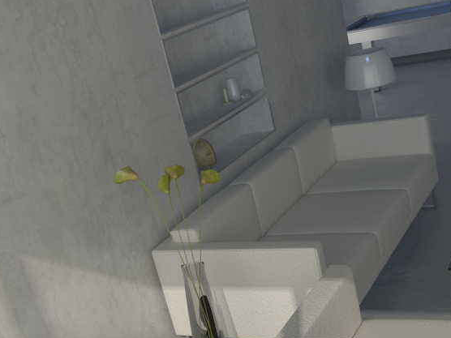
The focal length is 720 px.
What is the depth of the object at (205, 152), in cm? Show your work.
Edge pixels: (202, 138), (202, 170)
True size ≈ 17.1 cm
Size in the image = 170 - 138 = 32 px
Depth = focal length × true size / size in the image = 720 × 17.1 / 32 = 384.8 cm
